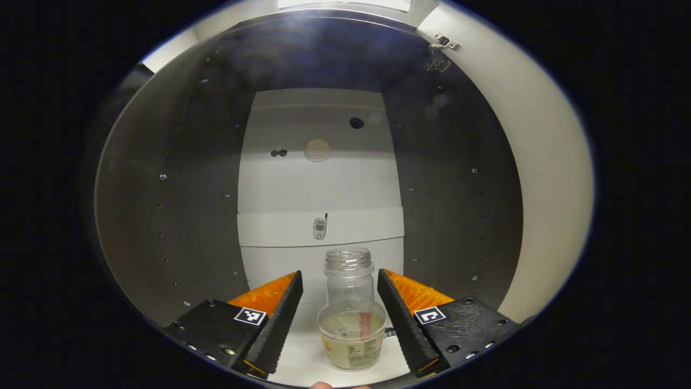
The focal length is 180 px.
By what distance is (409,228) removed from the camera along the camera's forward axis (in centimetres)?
35.4

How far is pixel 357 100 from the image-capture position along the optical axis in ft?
1.398

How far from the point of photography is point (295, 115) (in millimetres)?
388

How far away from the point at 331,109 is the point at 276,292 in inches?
17.98

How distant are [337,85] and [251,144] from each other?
299mm

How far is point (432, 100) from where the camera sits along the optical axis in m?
0.222

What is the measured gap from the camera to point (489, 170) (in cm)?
14.6

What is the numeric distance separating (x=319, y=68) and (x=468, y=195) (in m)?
0.429

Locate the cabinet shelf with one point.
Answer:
[302, 354]

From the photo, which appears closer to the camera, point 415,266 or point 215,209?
point 215,209

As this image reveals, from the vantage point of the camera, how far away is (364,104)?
429 mm

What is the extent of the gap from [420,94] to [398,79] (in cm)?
11.2

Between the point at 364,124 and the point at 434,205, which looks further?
the point at 364,124

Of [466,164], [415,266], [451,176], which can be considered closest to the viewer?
[466,164]

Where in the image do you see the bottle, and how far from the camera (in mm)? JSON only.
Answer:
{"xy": [351, 318], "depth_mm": 111}

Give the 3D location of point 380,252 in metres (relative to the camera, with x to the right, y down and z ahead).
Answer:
(0.086, 0.148, 0.365)

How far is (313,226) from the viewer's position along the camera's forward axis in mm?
349

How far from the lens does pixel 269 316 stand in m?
0.070

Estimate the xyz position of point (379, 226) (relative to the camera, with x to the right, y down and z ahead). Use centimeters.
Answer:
(8.3, 7.9, 37.1)
